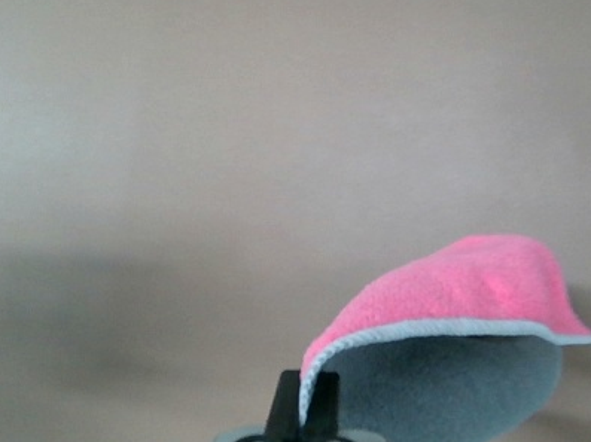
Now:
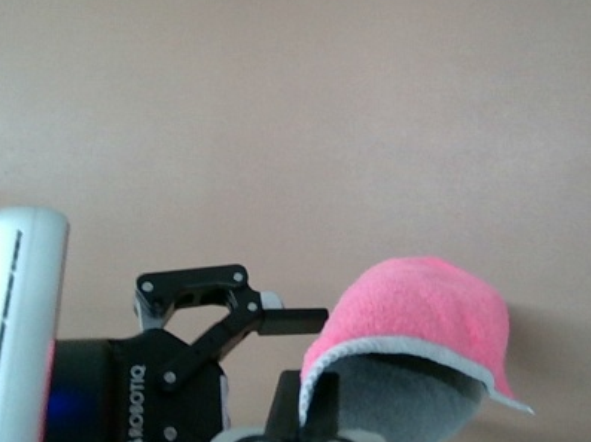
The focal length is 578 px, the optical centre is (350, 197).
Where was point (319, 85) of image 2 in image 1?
[238, 102]
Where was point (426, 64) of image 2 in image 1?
[344, 88]
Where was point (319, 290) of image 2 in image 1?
[230, 311]
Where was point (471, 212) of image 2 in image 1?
[381, 239]
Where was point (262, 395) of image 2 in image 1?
[170, 415]
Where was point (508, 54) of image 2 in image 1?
[424, 82]
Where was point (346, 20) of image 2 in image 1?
[268, 37]
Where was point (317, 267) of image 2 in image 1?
[230, 287]
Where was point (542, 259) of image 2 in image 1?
hidden
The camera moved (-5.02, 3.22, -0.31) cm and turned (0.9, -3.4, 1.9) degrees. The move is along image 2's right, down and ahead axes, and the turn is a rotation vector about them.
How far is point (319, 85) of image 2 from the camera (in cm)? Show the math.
In image 1: (238, 102)
Lens distortion: small
With the camera's turn undone = (238, 102) rotated by (-0.9, 3.4, -1.9) degrees = (271, 115)
Shift in x = 271 − 319 = -48 px
Pixels from centre = 271 − 350 = -79 px
Depth = (focal length × move right − pixels from centre × move ahead) ÷ shift = (578 × (-5.02) − (-79) × (-0.31)) ÷ (-48) = (-2901.56 − 24.49) ÷ (-48) = -2926.05 ÷ (-48) = 61.0 cm
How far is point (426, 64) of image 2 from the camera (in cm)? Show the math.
In image 1: (344, 88)
Lens distortion: small
With the camera's turn undone = (344, 88) rotated by (-0.9, 3.4, -1.9) degrees = (375, 97)
Shift in x = 375 − 426 = -51 px
Pixels from centre = 375 − 350 = 25 px
Depth = (focal length × move right − pixels from centre × move ahead) ÷ shift = (578 × (-5.02) − 25 × (-0.31)) ÷ (-51) = (-2901.56 − (-7.75)) ÷ (-51) = -2893.81 ÷ (-51) = 56.7 cm
